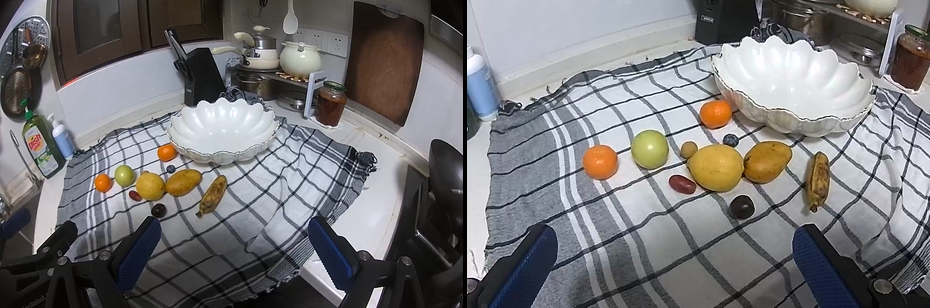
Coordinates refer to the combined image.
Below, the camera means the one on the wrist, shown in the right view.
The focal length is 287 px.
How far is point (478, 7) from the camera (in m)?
0.418
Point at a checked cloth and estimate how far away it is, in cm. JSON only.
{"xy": [632, 294], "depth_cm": 24.6}
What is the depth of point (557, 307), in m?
0.231
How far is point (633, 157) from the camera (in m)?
0.358
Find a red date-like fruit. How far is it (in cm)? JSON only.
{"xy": [682, 184], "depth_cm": 33.4}
